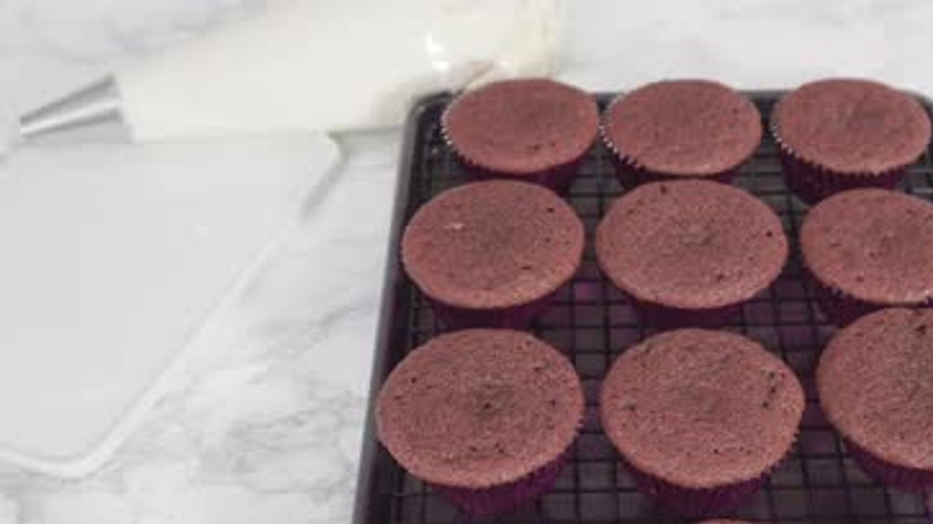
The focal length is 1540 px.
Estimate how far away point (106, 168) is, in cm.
62.7
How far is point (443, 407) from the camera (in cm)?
49.6
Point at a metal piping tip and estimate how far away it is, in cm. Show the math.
Position in the image: (75, 111)
Opposite edges: (21, 129), (119, 96)
Size in the image = sqrt((119 - 21)^2 + (129 - 96)^2) = 103 px
Actual size ≈ 4.2 cm
Depth = focal length * actual size / size in the image = 1540 * 4.2 / 103 = 62.8 cm
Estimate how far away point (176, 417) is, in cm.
54.5
